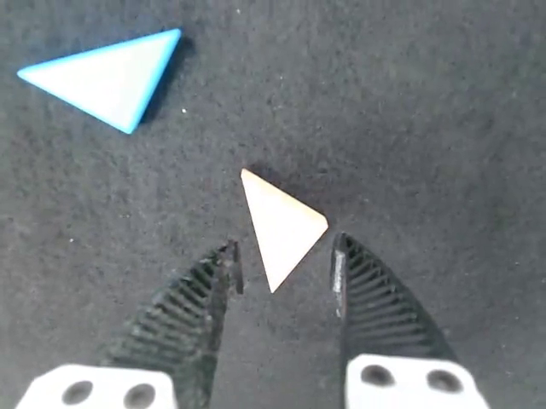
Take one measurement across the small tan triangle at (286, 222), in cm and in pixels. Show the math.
Actual size ~ 2.4 cm
Edge pixels: (255, 231), (320, 214)
Size in pixels = sqrt((320 - 255)**2 + (231 - 214)**2) = 67 px
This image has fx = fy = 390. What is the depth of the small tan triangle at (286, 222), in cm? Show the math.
Distance from the camera = focal length * actual size / size in pixels = 390 * 2.4 / 67 = 14.0 cm
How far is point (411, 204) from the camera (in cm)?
14.3
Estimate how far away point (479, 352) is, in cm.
16.9
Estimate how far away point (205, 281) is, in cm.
10.6
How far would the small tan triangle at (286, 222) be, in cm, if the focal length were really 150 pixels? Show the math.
Distance from the camera = focal length * actual size / size in pixels = 150 * 2.4 / 67 = 5.4 cm
